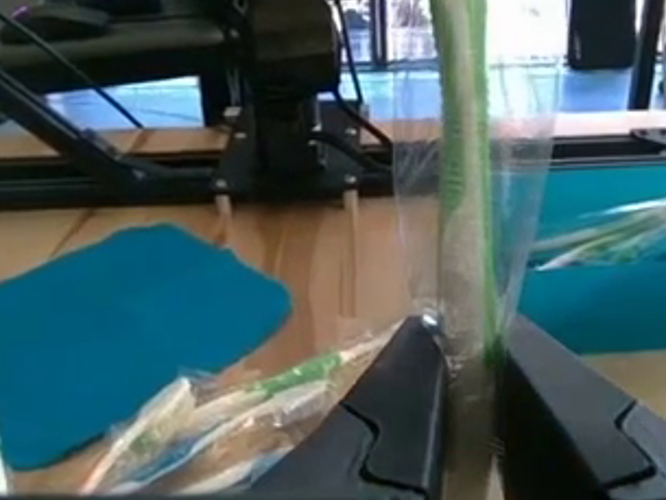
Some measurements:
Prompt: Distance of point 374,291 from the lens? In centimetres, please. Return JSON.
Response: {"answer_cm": 48.5}

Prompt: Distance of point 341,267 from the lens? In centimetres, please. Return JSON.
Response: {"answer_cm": 51.3}

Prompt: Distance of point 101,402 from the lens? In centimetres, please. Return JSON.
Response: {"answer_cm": 40.7}

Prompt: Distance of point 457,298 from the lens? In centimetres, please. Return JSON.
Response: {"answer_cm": 9.3}

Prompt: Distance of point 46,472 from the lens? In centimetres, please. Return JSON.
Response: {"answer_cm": 36.8}

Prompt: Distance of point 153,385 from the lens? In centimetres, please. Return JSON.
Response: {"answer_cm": 41.6}

